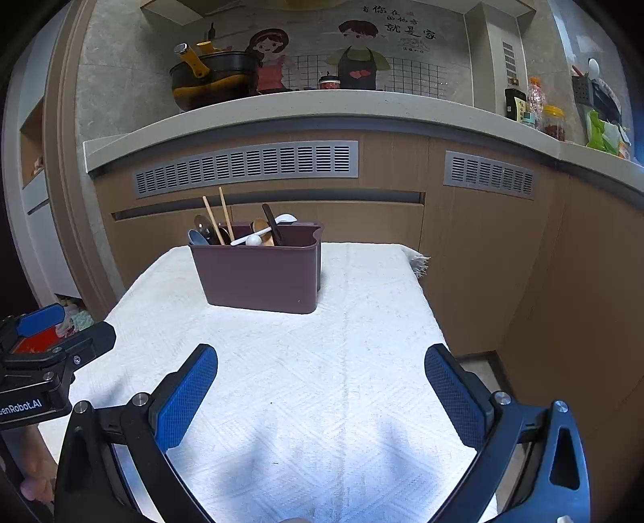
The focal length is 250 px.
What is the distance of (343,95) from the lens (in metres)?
0.383

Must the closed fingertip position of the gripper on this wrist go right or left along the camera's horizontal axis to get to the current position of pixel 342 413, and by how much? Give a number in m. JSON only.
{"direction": "right", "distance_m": 0.020}

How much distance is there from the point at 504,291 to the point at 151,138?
1051 millimetres

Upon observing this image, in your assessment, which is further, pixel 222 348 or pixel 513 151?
pixel 513 151

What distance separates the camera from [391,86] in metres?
0.796

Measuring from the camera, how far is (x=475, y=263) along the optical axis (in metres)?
0.564

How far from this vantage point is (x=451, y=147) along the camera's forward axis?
432 millimetres

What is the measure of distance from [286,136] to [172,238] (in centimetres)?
40.7

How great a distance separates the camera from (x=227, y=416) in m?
0.208

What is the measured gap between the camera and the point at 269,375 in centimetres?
25.7

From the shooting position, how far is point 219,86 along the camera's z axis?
533mm

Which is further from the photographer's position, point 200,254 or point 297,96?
point 297,96

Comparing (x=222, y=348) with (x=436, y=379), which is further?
(x=222, y=348)

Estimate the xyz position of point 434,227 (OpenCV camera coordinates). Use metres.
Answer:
(0.266, -0.106, 0.528)

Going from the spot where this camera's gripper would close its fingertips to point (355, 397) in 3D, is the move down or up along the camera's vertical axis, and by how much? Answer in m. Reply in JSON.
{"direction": "down", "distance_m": 0.091}

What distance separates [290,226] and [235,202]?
0.254 m

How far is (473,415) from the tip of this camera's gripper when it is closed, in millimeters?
85

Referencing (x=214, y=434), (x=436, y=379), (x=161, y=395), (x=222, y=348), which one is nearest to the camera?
(x=161, y=395)

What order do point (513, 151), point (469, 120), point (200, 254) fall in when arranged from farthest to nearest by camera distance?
point (513, 151), point (469, 120), point (200, 254)

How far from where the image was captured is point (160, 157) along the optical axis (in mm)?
475

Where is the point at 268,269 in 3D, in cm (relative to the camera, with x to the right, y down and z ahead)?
(-6.7, -0.5, 31.7)

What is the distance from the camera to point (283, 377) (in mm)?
256

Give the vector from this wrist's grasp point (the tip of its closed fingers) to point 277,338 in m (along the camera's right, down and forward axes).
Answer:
(-0.057, 0.047, 0.180)

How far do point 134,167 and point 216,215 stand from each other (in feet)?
0.981

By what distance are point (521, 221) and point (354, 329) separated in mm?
563

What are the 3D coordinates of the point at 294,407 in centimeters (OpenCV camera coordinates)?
(-2.6, 13.5, 22.2)

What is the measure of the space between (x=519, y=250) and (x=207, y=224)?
75.7 cm
